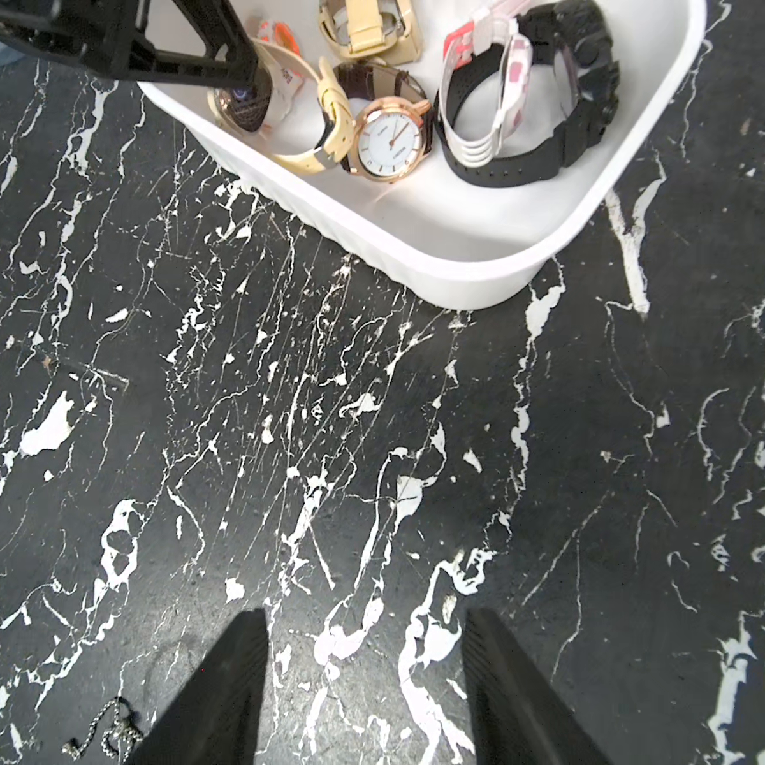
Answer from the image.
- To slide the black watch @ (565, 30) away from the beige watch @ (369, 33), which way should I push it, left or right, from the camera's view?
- Right
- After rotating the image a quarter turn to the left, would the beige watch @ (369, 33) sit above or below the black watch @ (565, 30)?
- Below
